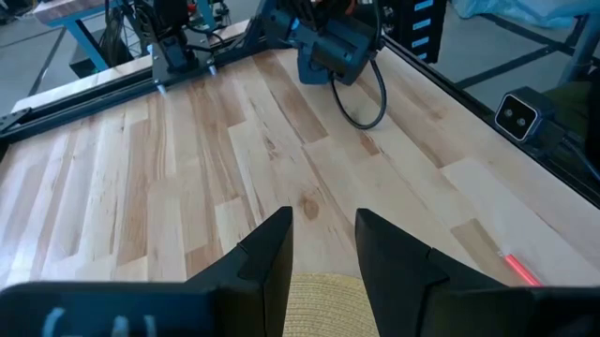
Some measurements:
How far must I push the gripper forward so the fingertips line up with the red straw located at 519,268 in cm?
13.3 cm
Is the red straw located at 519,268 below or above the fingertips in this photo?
Below
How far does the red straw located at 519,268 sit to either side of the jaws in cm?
Right 18.9 cm
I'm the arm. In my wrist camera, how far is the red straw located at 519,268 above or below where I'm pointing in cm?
Down 12.1 cm
